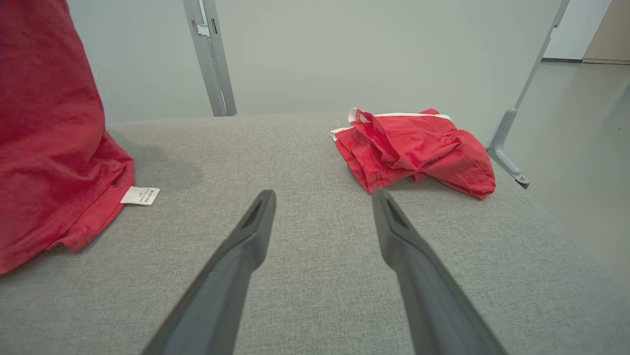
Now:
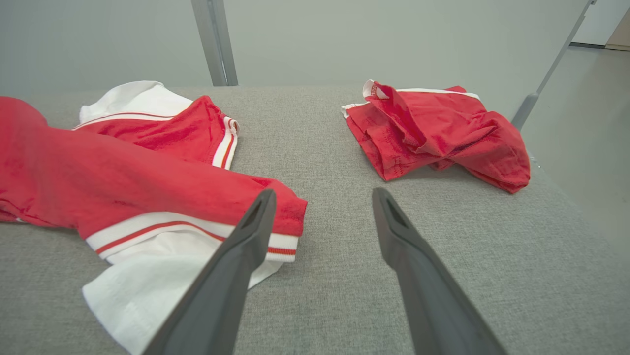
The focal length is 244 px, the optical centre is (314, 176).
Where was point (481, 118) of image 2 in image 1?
[451, 135]
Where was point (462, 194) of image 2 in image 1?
[437, 201]
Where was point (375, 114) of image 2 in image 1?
[359, 137]
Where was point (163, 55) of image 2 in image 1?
[167, 89]
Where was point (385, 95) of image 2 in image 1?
[367, 120]
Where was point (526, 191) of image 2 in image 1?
[494, 197]
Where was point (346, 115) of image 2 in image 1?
[335, 138]
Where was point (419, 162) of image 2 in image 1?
[397, 176]
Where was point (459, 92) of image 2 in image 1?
[432, 115]
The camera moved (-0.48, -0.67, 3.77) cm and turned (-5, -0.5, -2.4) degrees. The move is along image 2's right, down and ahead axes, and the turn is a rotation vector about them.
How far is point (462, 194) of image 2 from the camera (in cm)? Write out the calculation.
Same point in image 1: (437, 201)
Lens distortion: small
Without the rotation = (437, 201) rotated by (5, 0.5, 2.4) degrees = (438, 185)
Parallax in x = 438 - 462 = -24 px
Pixels from centre = 438 - 314 = 124 px
Depth = (focal length * move right - pixels from centre * move ahead) / parallax = (244 * (-0.48) - 124 * 3.77) / (-24) = (-117.12 - 467.48) / (-24) = -584.6 / (-24) = 24.4 cm
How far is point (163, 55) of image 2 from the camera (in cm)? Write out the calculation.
Same point in image 1: (167, 89)
Lens distortion: small
Without the rotation = (167, 89) rotated by (5, 0.5, 2.4) degrees = (169, 58)
Parallax in x = 169 - 163 = 6 px, too small to triangulate
Depth ~ 61.4 cm
